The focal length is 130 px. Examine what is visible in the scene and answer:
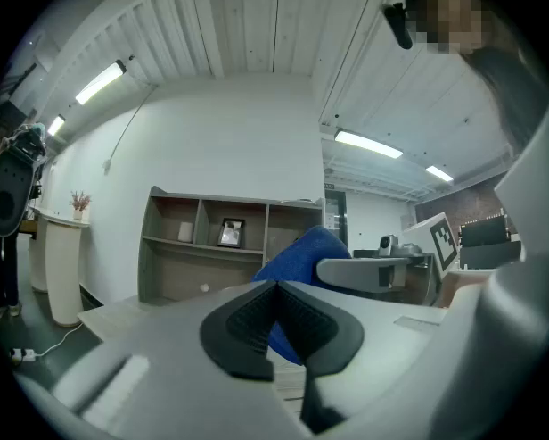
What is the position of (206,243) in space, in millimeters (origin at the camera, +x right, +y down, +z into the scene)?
(-356, 123, 655)

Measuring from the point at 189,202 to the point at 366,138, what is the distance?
214.5 cm

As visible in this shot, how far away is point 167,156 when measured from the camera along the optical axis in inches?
30.65

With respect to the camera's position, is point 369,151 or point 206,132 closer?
point 206,132

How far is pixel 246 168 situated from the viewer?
78.1 cm

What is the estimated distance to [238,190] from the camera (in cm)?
75.0

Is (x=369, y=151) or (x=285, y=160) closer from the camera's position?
(x=285, y=160)

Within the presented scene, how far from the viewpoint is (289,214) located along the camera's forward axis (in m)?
0.71

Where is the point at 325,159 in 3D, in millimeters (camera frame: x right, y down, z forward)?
(1132, -1336, 2691)

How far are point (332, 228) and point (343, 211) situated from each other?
584 mm

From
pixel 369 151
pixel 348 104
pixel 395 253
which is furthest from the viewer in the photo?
pixel 369 151

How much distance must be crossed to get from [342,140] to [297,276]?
207.0 cm

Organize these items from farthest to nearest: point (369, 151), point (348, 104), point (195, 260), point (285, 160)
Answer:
point (369, 151) → point (348, 104) → point (285, 160) → point (195, 260)

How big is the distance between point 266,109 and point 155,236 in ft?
3.97

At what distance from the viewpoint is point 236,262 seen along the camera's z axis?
0.66 metres

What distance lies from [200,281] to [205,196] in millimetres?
447

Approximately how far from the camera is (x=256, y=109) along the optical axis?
35.40 inches

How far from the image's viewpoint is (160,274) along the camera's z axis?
1.989ft

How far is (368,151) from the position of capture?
2.19m

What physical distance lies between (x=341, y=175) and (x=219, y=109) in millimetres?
3135

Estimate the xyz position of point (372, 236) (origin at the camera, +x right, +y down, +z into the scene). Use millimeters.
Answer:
(2868, 486, 3392)

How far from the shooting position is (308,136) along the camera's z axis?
34.44 inches

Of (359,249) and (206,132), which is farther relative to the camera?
(359,249)
